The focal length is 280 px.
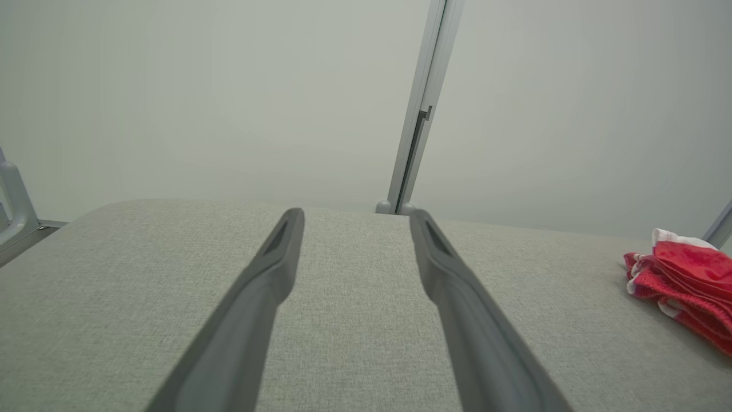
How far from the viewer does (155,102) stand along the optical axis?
2.076 feet

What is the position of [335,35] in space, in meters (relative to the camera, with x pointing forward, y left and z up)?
(0.592, 0.061, 0.345)

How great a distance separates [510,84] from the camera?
0.654 meters

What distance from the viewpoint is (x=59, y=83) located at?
0.602 metres

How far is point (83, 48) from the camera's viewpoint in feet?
1.881

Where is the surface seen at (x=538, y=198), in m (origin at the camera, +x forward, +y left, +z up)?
(0.797, -0.499, 0.000)

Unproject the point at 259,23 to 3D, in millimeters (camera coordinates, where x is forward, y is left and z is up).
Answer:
(574, 216, 363)

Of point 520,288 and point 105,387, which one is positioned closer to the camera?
point 105,387

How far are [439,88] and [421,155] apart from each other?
6.53 inches

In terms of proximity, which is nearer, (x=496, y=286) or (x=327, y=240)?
(x=496, y=286)

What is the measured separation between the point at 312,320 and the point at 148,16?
2.287 feet

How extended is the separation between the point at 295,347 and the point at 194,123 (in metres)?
0.632

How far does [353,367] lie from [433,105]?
60.3cm

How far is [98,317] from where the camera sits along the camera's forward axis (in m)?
0.222

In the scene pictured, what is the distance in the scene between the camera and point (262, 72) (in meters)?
0.618

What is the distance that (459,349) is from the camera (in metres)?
0.064

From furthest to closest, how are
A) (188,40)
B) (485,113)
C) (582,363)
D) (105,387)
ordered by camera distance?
(485,113) > (188,40) > (582,363) > (105,387)

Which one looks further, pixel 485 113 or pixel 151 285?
pixel 485 113

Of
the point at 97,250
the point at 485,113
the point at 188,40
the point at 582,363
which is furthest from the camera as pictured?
the point at 485,113

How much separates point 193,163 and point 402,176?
1.753 ft

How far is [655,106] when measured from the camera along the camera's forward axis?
685 mm

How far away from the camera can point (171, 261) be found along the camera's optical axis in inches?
11.47

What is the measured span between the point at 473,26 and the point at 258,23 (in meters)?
0.454
